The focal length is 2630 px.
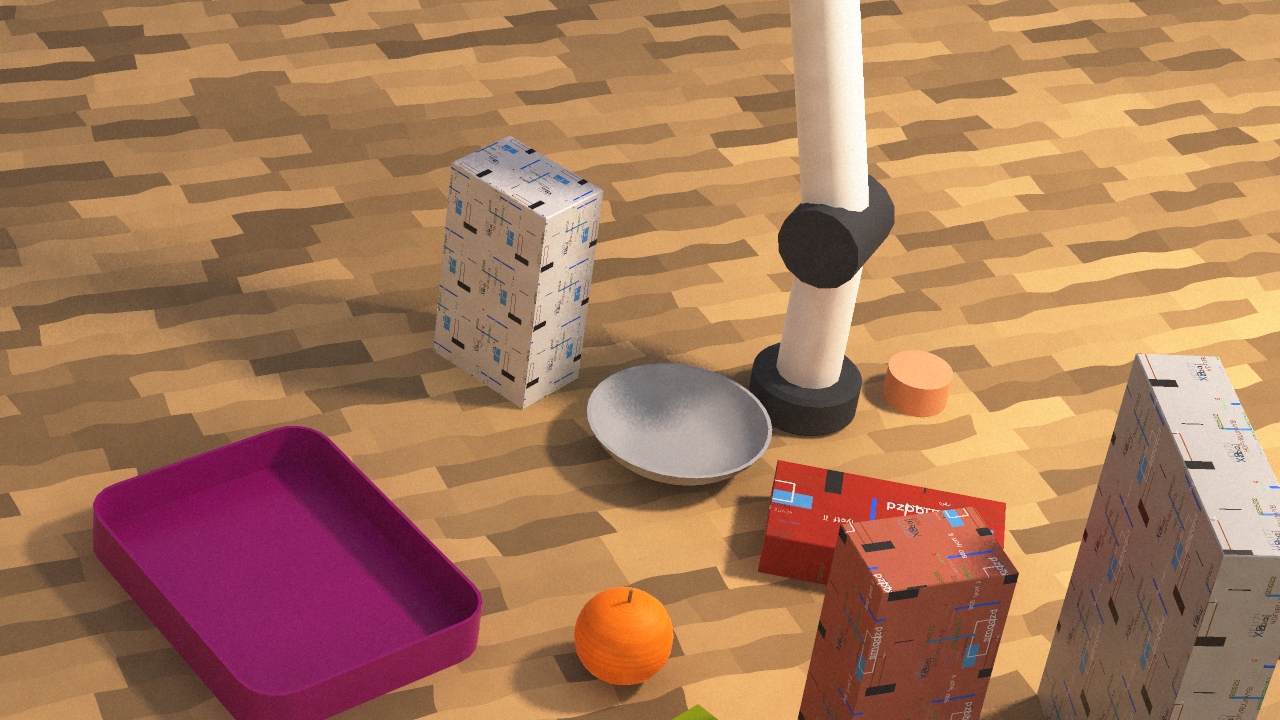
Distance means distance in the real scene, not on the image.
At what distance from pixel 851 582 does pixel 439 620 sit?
30.7 centimetres

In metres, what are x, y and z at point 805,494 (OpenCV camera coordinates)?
(0.120, 0.098, 1.907)

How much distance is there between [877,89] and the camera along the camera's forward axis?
247.4cm

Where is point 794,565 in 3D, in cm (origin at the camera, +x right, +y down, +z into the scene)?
(11.0, 14.7, 187.6)

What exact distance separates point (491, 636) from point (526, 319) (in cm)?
27.5

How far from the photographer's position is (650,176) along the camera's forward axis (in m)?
2.30

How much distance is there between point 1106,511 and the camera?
1689mm

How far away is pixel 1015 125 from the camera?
8.044ft

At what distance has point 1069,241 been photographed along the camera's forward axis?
229.9 cm

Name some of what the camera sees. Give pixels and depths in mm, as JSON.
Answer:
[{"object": "cap", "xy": [917, 383], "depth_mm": 2050}, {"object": "tray", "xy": [285, 576], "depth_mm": 1813}]

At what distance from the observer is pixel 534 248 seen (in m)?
1.92

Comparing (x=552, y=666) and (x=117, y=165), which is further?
(x=117, y=165)

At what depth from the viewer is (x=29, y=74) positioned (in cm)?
230.7

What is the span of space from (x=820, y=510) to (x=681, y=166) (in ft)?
1.70

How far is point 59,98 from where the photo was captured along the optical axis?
2.28 meters

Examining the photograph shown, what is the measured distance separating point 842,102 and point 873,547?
1.248 ft

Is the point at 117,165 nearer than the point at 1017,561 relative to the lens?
No
